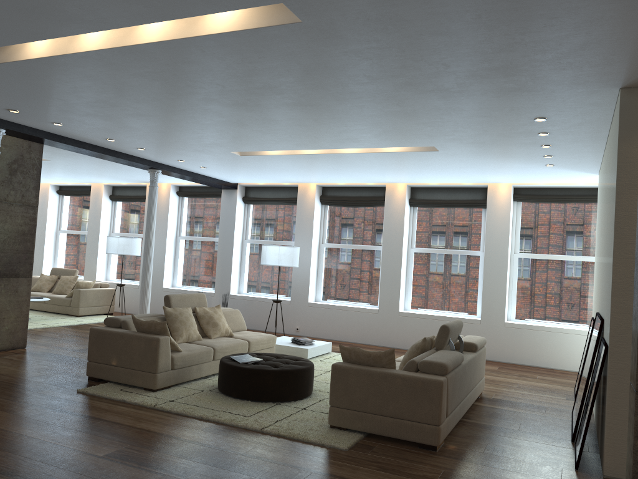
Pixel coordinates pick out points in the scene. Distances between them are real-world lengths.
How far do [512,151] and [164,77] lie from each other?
423 centimetres

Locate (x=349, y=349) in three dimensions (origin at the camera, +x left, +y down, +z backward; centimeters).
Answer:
(-27, 99, -498)

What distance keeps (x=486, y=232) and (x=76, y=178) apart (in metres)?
8.97

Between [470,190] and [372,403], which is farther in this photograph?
[470,190]

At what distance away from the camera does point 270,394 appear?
5629 mm

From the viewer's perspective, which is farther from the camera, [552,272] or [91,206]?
[91,206]

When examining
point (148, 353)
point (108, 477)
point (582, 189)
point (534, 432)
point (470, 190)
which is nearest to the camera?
point (108, 477)

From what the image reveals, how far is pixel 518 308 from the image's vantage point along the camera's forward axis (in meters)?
9.54

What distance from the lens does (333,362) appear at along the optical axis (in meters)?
8.19

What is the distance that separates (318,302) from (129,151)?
454 centimetres

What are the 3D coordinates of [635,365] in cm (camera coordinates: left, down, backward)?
(-139, 55, -242)

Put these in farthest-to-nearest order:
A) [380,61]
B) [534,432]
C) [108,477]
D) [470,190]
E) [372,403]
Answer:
[470,190] → [534,432] → [372,403] → [380,61] → [108,477]

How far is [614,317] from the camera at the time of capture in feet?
13.9

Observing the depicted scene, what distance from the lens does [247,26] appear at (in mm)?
3673

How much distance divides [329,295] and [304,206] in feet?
6.07

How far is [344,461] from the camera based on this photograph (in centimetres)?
417

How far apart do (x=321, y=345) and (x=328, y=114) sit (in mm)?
4202

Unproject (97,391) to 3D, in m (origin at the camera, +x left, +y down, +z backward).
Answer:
(2.27, 1.55, -5.66)

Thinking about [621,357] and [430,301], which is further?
[430,301]

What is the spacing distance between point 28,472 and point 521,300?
26.3 ft

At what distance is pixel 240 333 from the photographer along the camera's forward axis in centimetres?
786

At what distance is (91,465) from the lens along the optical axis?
3.78 meters

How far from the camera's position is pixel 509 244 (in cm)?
937
